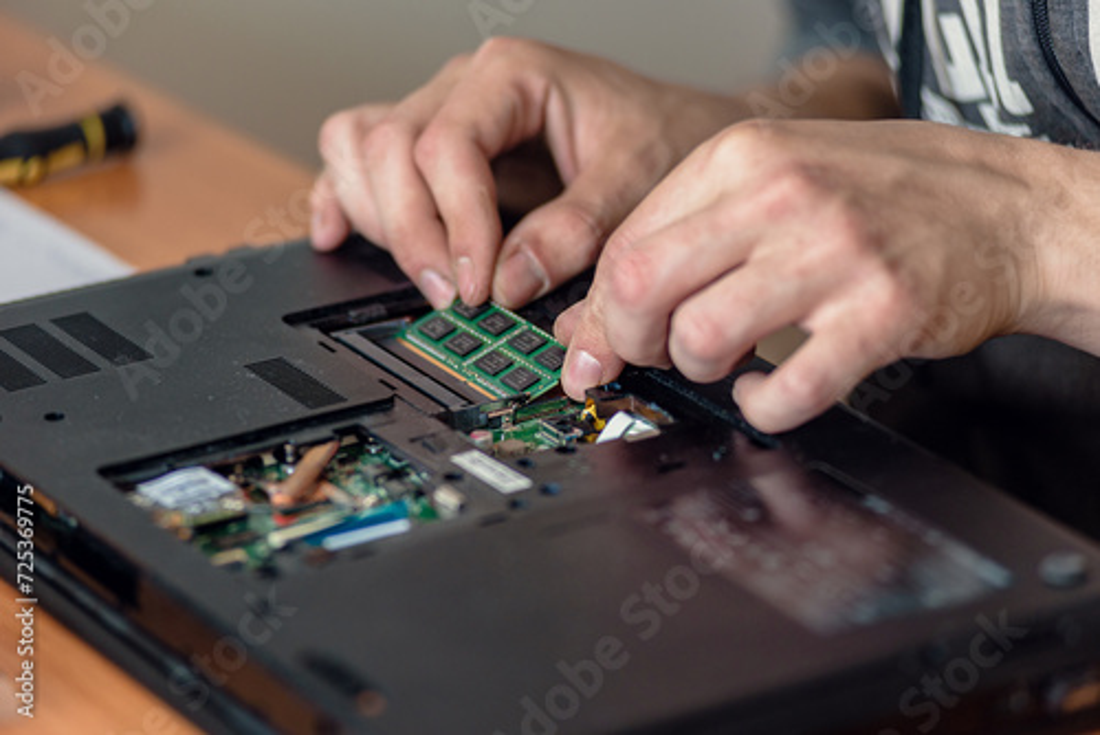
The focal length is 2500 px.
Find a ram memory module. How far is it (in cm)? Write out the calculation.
Location: (489, 348)
Opposite edges: (410, 324), (559, 370)
Size in pixels = √((559 - 410)² + (370 - 324)²) = 156 px
True size ≈ 4.6 cm
Depth = focal length · true size / size in pixels = 2500 · 4.6 / 156 = 73.7 cm
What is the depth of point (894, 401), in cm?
90.0
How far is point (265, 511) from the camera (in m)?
0.641
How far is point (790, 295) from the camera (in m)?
0.658
